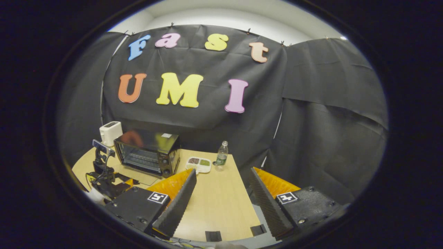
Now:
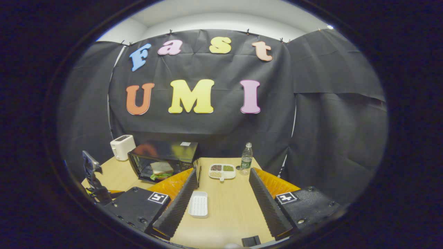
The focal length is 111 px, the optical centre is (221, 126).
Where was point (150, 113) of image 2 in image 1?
[139, 102]
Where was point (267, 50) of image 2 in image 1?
[263, 52]
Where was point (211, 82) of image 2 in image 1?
[201, 78]
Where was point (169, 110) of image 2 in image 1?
[157, 101]
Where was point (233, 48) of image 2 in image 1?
[229, 46]
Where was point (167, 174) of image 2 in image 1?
[149, 163]
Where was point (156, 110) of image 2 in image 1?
[145, 100]
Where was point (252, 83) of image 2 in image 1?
[240, 83]
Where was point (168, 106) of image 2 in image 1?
[156, 97]
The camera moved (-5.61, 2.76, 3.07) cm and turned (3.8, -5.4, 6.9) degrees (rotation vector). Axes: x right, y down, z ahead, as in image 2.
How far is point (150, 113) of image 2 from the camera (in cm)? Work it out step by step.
Same point in image 1: (139, 102)
Lens distortion: too large to triangulate
Depth ≈ 75.4 cm
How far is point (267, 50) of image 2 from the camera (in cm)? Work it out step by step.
Same point in image 1: (263, 52)
Lens distortion: too large to triangulate
Depth ≈ 73.1 cm
